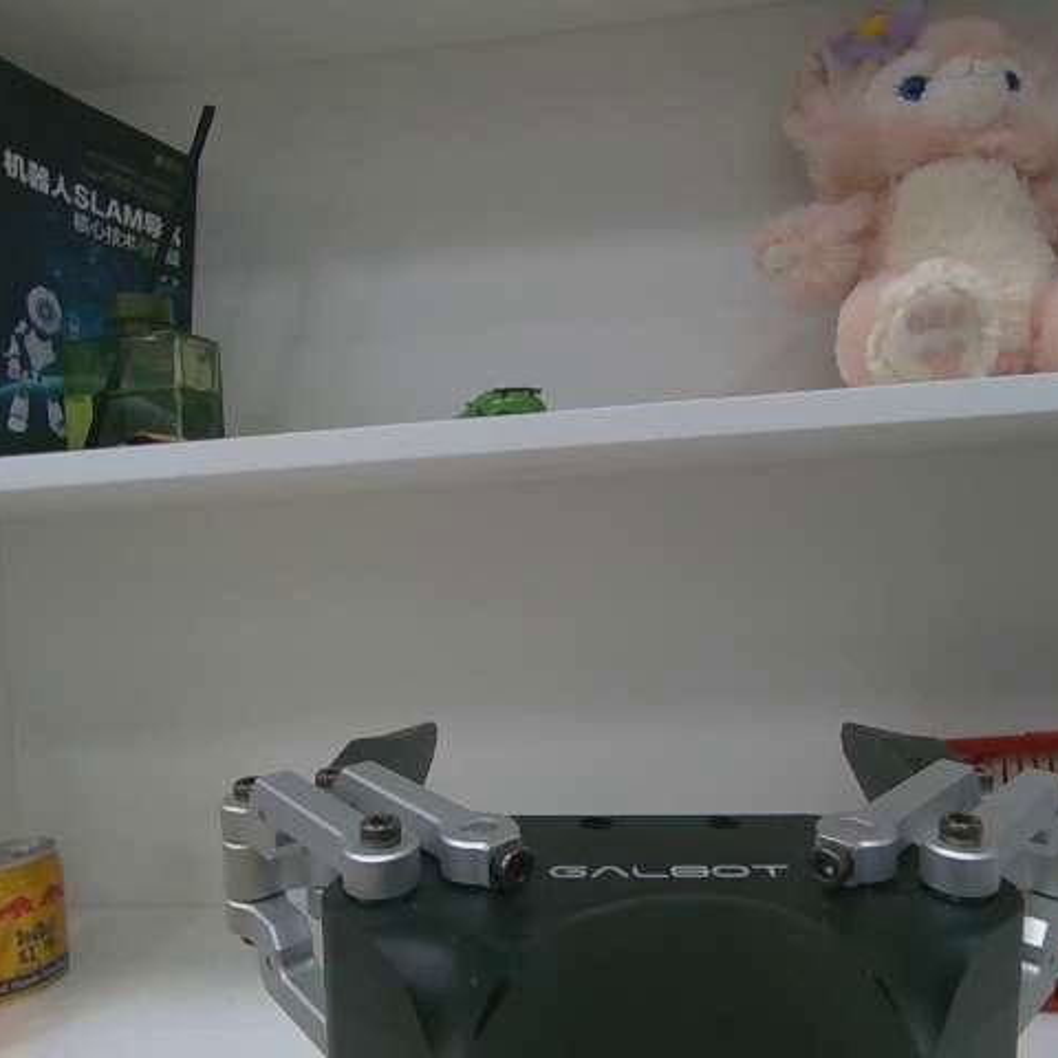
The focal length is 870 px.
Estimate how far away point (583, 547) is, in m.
0.662
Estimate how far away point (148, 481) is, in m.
0.463
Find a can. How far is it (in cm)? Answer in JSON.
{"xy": [14, 913], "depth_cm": 56.6}
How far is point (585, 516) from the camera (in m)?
0.661
